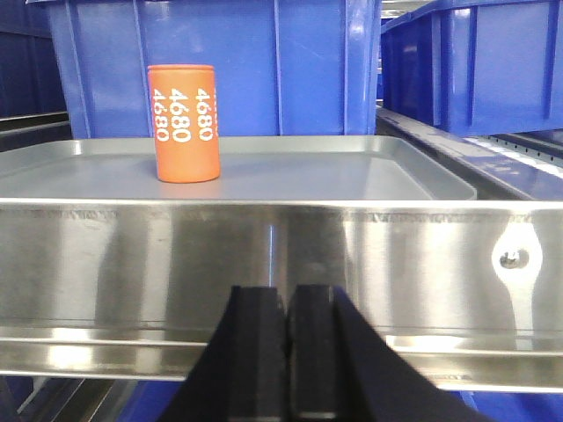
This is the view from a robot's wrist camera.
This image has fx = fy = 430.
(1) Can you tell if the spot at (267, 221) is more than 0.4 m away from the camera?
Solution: Nope.
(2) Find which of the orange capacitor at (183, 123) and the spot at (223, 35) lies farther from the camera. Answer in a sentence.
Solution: Of the two, the orange capacitor at (183, 123) and the spot at (223, 35), the farther is the spot at (223, 35).
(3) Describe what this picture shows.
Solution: An orange cylinder with white numbers printed on it stands on a grey surface with a metallic front edge, with blue containers behind it and dark gripper fingers at the bottom of the view.
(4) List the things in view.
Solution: Orange numbered cylinder, grey tray-like surface, blue containers, dark gripper fingers
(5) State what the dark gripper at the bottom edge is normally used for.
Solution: It is used for grasping and picking up objects.
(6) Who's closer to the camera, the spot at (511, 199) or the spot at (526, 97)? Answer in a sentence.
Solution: In this photo, of the spot at (511, 199) and the spot at (526, 97), the one closer to the camera is the spot at (511, 199).
